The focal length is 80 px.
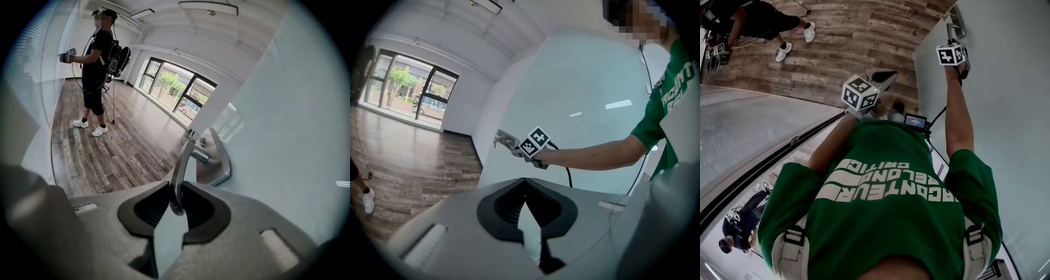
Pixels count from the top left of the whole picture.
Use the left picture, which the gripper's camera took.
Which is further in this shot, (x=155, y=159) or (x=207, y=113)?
(x=207, y=113)

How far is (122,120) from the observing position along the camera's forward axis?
5.135 feet

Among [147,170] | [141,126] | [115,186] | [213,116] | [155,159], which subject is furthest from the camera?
[213,116]

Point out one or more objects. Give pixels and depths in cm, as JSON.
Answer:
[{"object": "door handle", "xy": [183, 163], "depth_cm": 11.2}]

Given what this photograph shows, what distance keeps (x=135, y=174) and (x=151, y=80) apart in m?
3.967

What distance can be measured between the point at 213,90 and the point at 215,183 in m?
2.956

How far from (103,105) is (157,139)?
1.643m

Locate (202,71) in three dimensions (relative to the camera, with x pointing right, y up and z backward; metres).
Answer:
(0.837, 2.154, -2.112)

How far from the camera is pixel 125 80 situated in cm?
343.1

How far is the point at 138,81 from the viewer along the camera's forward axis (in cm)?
342.3

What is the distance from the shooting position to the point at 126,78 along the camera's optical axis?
11.116 feet

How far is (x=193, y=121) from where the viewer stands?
267.8 cm

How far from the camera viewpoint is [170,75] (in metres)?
2.838

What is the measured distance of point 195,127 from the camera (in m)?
2.682

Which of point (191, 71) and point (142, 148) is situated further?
point (191, 71)

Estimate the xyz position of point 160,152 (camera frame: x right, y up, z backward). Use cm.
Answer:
(-28.4, -23.3, -148.8)

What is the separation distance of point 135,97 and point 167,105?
1298mm

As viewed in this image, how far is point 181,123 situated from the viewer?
2.875 meters
